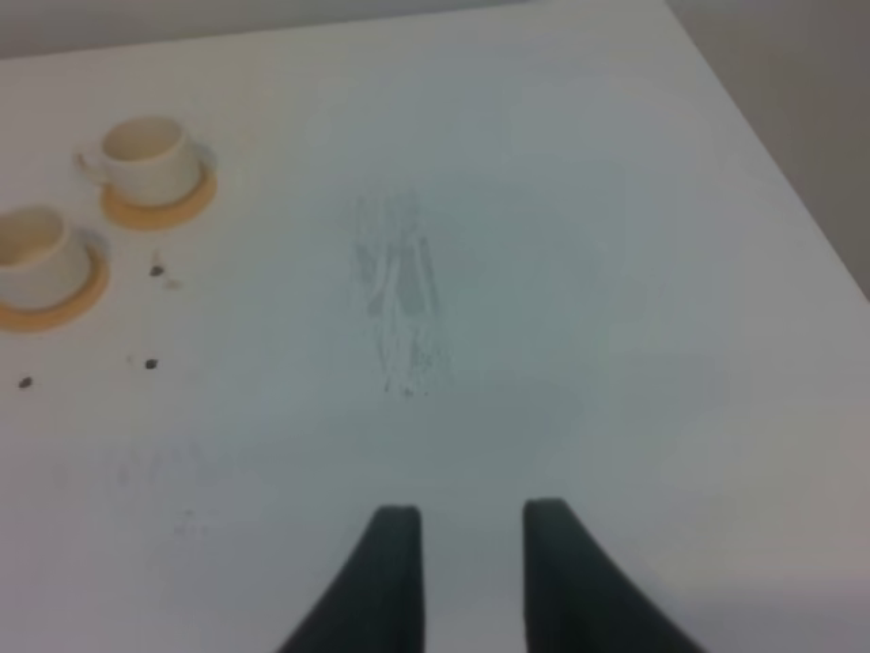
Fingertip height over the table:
23 centimeters.
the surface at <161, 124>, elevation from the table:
4 centimeters.
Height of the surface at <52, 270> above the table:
3 centimeters.
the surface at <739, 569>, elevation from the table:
0 centimeters.
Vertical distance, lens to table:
34 centimeters.
